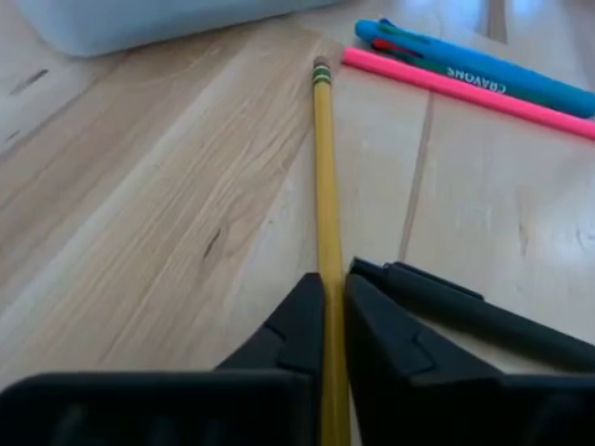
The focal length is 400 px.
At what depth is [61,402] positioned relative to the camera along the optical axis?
1.30 inches

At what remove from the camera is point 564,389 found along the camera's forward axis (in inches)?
1.29

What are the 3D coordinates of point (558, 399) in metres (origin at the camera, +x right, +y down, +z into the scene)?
(0.022, 0.015, 0.033)

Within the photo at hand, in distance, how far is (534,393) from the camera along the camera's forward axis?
1.30 inches

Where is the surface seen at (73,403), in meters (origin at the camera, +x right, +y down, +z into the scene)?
(-0.019, 0.015, 0.033)

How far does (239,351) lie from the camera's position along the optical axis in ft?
0.195

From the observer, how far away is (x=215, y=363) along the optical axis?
0.214ft

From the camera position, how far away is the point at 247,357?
0.192 ft

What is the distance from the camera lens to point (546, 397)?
0.033 meters

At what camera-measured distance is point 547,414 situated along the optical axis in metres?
0.034

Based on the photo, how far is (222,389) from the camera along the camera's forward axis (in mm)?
34
